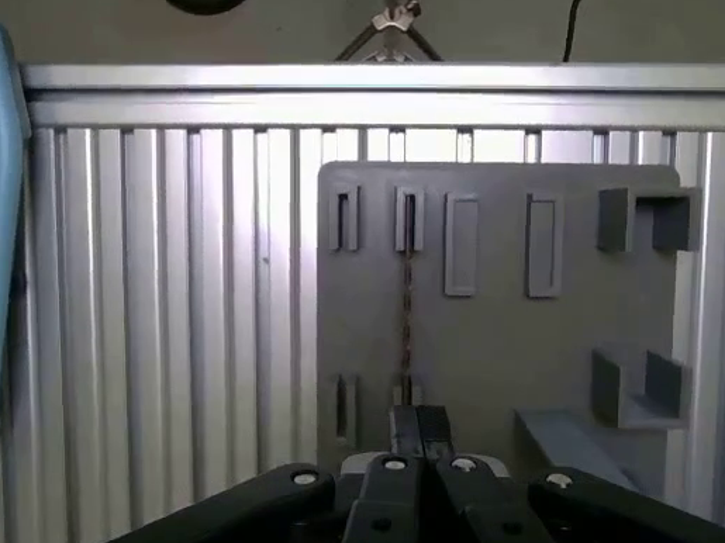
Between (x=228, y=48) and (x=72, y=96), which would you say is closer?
(x=72, y=96)

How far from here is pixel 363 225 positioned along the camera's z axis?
31.8 cm

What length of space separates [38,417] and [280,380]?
5.99 inches

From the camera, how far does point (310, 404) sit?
0.337 metres

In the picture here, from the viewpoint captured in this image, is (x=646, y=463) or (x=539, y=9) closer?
(x=646, y=463)

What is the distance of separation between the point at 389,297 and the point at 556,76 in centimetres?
16.0

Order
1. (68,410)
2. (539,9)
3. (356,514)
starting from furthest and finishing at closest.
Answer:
(539,9) → (68,410) → (356,514)

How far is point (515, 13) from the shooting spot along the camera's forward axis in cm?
105.7

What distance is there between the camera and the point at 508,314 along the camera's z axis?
1.052 feet

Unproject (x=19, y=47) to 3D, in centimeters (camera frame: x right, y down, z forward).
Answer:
(-70.4, -46.0, 112.2)

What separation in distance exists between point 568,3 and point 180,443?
107.5 centimetres

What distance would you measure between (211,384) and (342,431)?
0.086 metres

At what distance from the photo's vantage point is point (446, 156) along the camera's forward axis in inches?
12.57

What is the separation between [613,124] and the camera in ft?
1.037

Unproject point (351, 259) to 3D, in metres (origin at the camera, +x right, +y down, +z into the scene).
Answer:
(-0.006, -0.007, 0.320)

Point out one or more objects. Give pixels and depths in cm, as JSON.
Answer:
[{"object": "grey holder plate", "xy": [510, 334], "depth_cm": 32.2}, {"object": "ribbed worktop", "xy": [171, 334], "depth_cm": 33.5}]

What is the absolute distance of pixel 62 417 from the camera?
34.1 cm

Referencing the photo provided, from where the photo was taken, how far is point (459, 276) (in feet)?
1.027
